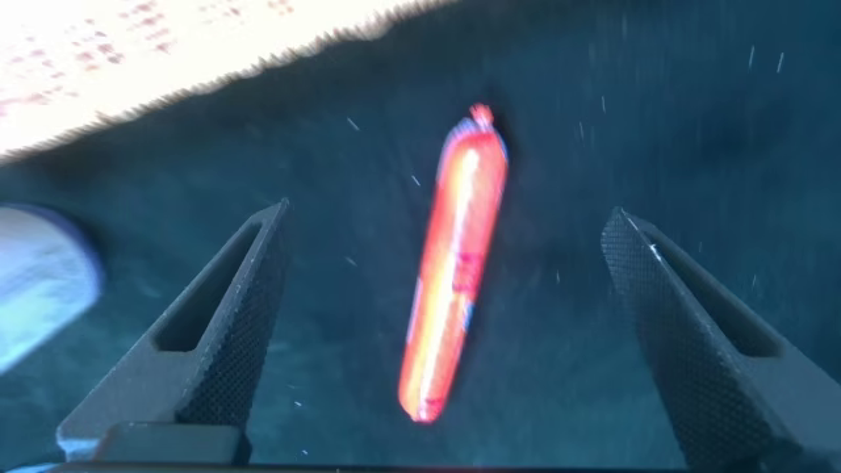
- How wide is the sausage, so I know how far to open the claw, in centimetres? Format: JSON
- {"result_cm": 2.9}
